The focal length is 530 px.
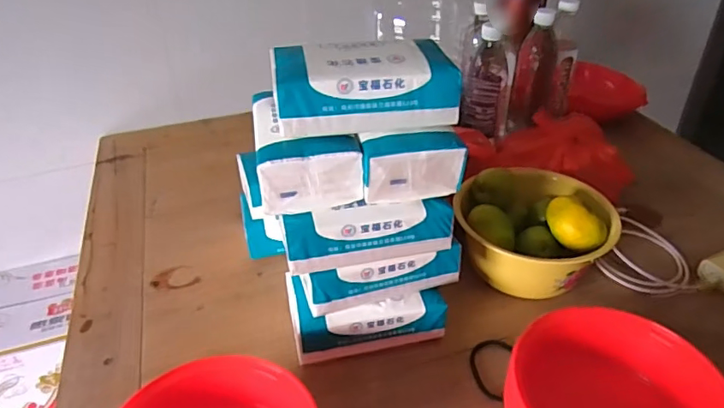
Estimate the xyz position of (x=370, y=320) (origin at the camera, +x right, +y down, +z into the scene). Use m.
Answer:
(0.008, 0.117, 0.535)

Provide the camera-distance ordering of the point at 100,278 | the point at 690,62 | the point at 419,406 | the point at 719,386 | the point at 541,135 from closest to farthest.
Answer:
the point at 719,386, the point at 419,406, the point at 100,278, the point at 541,135, the point at 690,62

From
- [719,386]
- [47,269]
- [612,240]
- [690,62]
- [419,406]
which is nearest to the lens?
[719,386]

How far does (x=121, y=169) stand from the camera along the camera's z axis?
892 mm

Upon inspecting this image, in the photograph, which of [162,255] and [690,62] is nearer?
[162,255]

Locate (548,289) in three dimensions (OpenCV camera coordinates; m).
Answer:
(0.207, 0.095, 0.588)

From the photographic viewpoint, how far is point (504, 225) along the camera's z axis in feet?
1.994

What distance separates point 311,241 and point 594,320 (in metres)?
0.262

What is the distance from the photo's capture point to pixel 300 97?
436 mm

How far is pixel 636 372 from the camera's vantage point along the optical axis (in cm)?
45.1

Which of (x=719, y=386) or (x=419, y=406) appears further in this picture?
(x=419, y=406)

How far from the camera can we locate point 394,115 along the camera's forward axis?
1.513 feet

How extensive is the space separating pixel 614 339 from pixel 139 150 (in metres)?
0.812

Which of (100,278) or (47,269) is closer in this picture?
(100,278)

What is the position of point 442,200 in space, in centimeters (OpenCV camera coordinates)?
(7.4, -0.4, 49.1)

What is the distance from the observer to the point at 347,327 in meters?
0.532

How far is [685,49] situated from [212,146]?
1.211 metres

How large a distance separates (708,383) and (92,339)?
60.0 centimetres

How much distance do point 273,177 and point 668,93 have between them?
135.1 cm

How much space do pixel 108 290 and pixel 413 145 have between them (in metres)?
0.441

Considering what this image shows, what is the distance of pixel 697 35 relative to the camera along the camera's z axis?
52.48 inches

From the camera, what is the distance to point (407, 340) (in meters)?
0.558

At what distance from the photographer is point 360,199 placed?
18.87 inches
